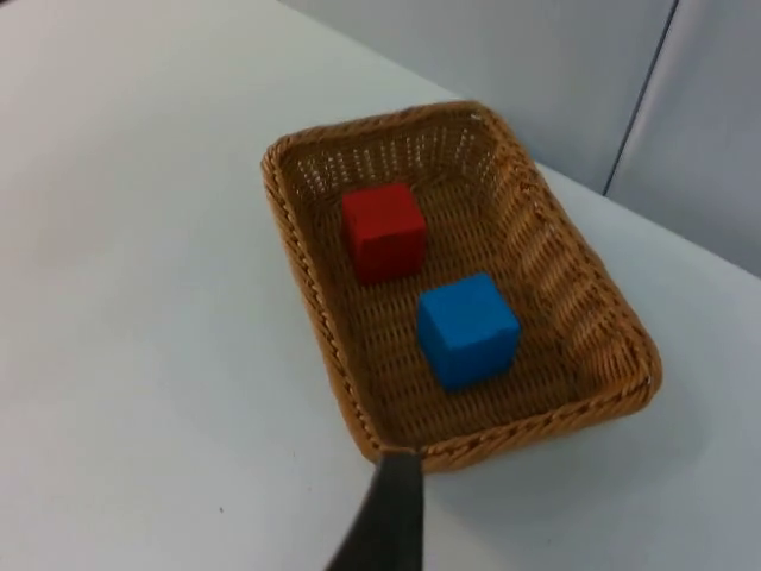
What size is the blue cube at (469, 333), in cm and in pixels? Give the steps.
True span ~ 6.7 cm
Edges: (449, 285), (487, 377)
Span in pixels = sqrt((487 - 449)**2 + (377 - 285)**2) = 100 px
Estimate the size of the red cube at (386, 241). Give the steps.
True span ~ 6.8 cm
Edges: (374, 186), (395, 277)
Span in pixels = sqrt((395 - 374)**2 + (277 - 186)**2) = 93 px
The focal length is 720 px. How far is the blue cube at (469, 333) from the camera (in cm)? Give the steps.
Distance from the camera = focal length * true span / span in pixels = 720 * 6.7 / 100 = 48.2 cm
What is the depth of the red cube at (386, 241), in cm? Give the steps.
Distance from the camera = focal length * true span / span in pixels = 720 * 6.8 / 93 = 52.6 cm
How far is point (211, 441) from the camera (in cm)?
47.7
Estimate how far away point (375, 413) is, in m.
0.46
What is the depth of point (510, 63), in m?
0.63
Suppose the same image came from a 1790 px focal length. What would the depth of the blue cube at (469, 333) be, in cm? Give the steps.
Distance from the camera = focal length * true span / span in pixels = 1790 * 6.7 / 100 = 119.9 cm
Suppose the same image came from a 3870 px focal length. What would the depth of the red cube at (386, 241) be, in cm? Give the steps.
Distance from the camera = focal length * true span / span in pixels = 3870 * 6.8 / 93 = 283.0 cm
